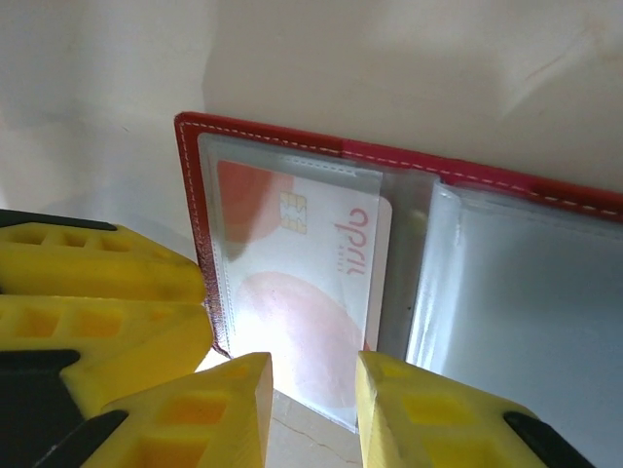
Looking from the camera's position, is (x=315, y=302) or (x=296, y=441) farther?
(x=296, y=441)

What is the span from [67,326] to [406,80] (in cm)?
9.3

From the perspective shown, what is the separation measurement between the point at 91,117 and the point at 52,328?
0.104m

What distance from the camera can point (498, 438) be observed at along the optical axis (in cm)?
5.6

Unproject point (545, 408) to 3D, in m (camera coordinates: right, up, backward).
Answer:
(0.053, -0.039, -0.085)

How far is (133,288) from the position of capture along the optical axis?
122mm

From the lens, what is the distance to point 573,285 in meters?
0.073

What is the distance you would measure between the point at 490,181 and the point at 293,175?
47 mm

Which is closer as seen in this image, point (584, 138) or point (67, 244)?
point (584, 138)

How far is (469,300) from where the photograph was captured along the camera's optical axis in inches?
3.39

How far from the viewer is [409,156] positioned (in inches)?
3.41

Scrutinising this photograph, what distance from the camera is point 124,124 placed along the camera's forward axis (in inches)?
5.81

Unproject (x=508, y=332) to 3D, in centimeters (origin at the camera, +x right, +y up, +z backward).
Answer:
(4.4, -2.2, -8.3)

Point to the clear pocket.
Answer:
[302,263]

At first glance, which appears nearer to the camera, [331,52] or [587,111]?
[587,111]

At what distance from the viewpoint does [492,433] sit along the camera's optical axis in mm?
58

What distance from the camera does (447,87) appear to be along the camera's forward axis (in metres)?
0.077

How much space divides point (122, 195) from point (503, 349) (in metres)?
0.160
